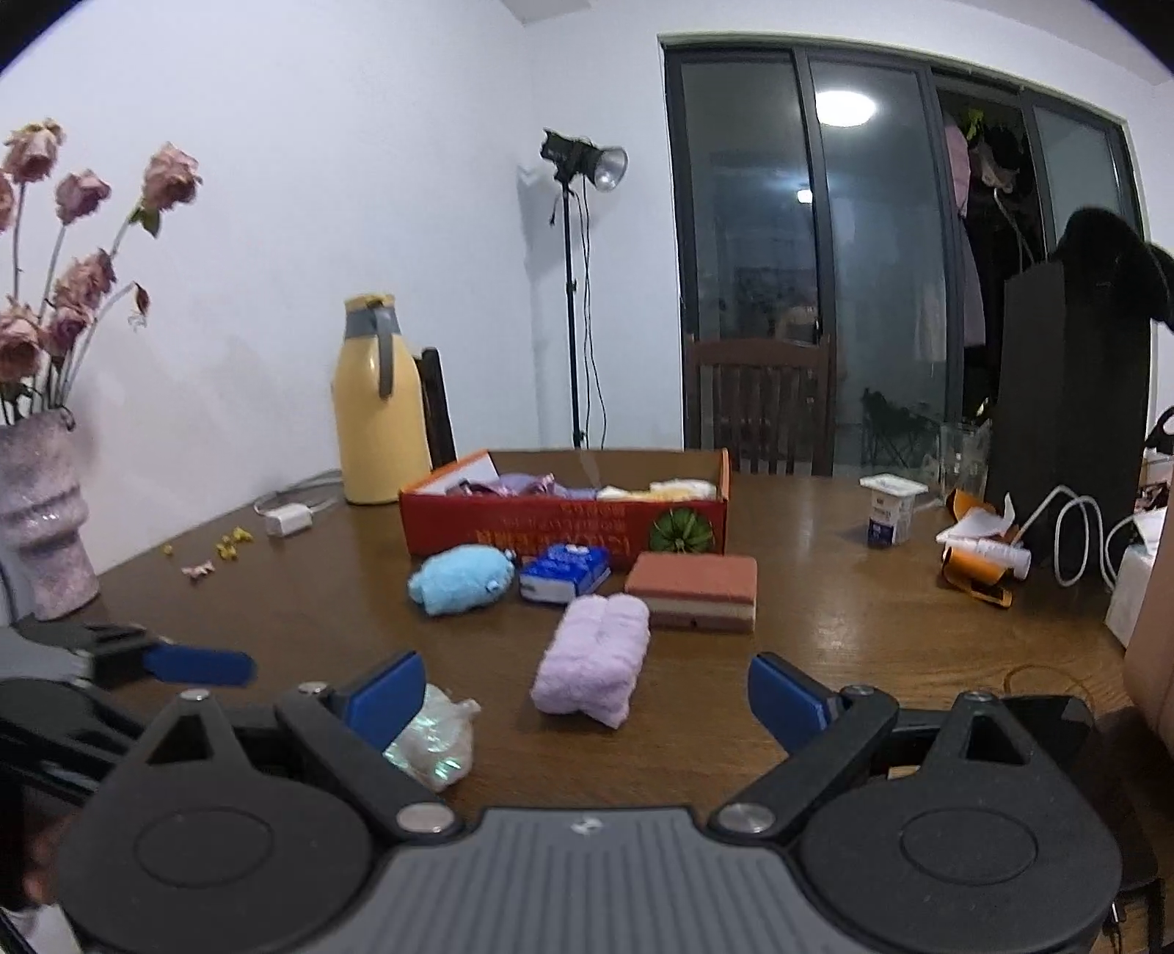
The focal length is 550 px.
to bring the folded lilac towel at (x=594, y=657) to the red box at (x=566, y=525), closer to camera or farther from camera? Format: JSON
Answer: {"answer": "farther"}
Which side of the layered brown sponge is the pale blue plush on in the image, left or right? Format: JSON
Answer: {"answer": "left"}
I need to know whether the folded lilac towel at (x=594, y=657) is too wide for fingers that open to 5 inches. Is it? Format: JSON
Answer: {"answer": false}
Considering the location of the folded lilac towel at (x=594, y=657), what displacement along the camera's left/right, up/down and forward/back would the pale blue plush at (x=463, y=580) need to reach it? In inches, please. Count left and up and forward as positive. Format: JSON
Answer: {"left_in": -4.1, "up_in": -1.2, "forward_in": -5.0}
Is the blue packet positioned nearer to the camera than the folded lilac towel at (x=594, y=657), or farther away from it? Answer with closer or farther. Format: JSON
Answer: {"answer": "farther"}
